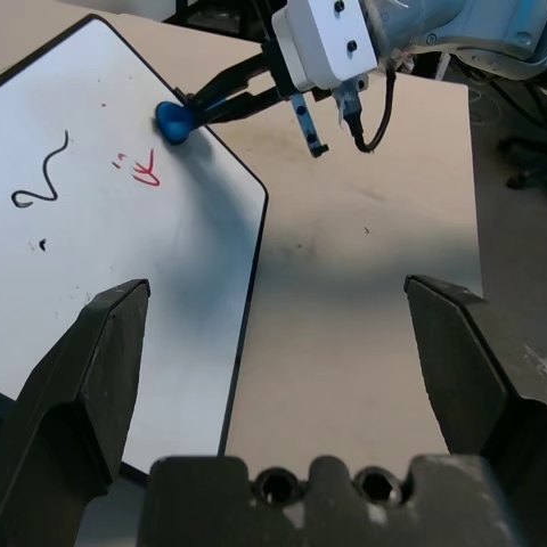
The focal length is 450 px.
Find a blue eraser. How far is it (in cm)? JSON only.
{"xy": [173, 119], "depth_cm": 14.9}
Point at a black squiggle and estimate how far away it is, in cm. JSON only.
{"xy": [19, 193], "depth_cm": 9.7}
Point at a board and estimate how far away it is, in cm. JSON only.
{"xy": [42, 196], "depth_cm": 10.1}
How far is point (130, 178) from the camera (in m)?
0.126
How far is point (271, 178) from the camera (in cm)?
19.7
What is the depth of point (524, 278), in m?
0.729
